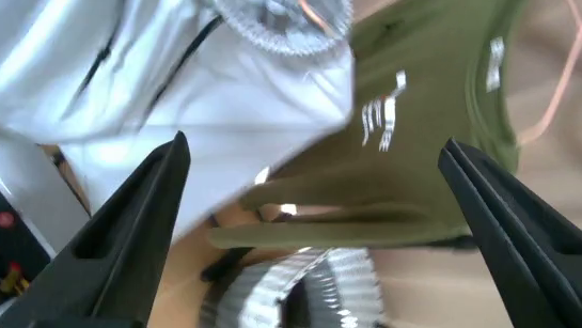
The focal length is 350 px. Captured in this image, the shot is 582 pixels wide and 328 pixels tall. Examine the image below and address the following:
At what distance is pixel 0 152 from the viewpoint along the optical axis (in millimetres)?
733

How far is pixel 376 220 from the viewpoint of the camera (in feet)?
1.454

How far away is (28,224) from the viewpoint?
68.8 centimetres

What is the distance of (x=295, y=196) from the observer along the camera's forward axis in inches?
24.15

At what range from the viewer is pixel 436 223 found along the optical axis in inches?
14.51

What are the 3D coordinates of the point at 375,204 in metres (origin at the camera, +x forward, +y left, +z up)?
(0.458, -0.112, -0.054)

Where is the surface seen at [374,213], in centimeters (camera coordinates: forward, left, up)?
(45.0, -10.9, -6.5)

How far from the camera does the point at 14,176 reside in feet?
2.395

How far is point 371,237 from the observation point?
16.72 inches

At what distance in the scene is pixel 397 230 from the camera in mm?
404

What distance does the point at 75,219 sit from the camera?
0.741 metres

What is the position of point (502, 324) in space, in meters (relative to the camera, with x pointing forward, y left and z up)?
(0.752, -0.471, -0.357)
